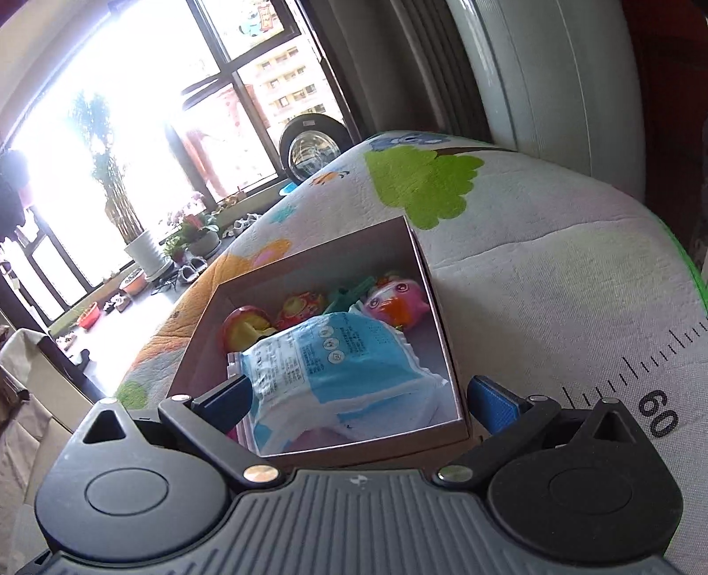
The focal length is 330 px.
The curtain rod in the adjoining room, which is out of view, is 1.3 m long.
Q1. what depth is the blue-and-white tissue packet located at (336, 362) at
(Unit: cm) Round it.
A1. 18

Q2. How far is the point located at (398, 304) from me, looking through this camera in cm? Round it.
A2. 24

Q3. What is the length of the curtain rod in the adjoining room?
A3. 1.3 m

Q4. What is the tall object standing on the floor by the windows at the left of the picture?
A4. A potted plant

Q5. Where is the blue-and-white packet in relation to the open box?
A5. The blue-and-white packet is inside the open box.

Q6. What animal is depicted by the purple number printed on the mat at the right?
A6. It is not an animal or purple; it is a black number 60.

